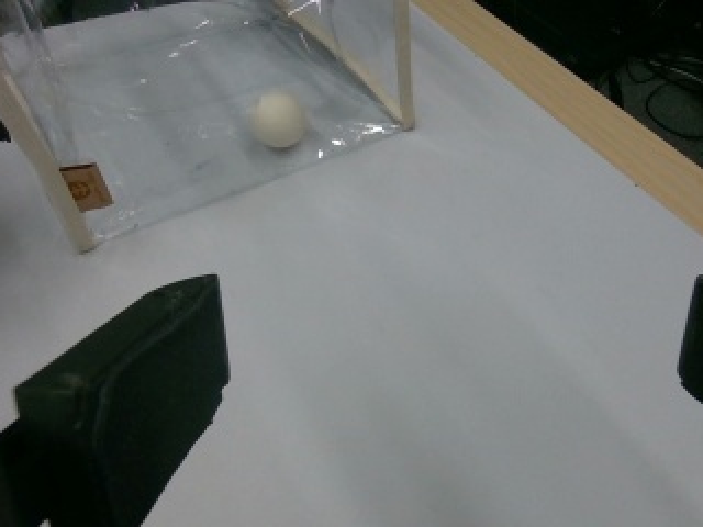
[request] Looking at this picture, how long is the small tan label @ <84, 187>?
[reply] 2.8 cm
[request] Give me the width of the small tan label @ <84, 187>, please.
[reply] 1.9 cm
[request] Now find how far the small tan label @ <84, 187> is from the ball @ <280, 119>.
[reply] 13.0 cm
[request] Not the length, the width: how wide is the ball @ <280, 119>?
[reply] 4.1 cm
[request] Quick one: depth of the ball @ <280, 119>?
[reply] 33.8 cm
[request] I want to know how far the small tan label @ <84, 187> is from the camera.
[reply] 26.4 cm
